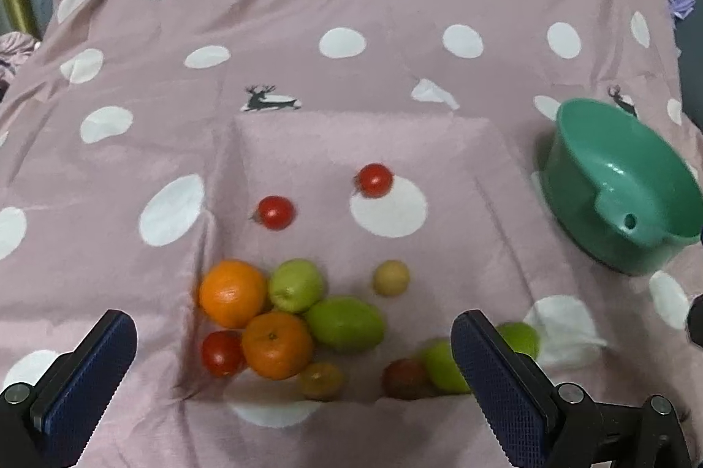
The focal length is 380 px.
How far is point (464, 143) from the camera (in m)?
0.355
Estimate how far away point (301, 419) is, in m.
0.178
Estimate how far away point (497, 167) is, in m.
0.320
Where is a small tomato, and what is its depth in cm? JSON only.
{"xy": [222, 353], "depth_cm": 21.3}
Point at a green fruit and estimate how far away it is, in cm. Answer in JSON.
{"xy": [296, 285], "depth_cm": 23.7}
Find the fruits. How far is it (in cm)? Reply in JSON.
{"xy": [293, 318], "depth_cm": 22.3}
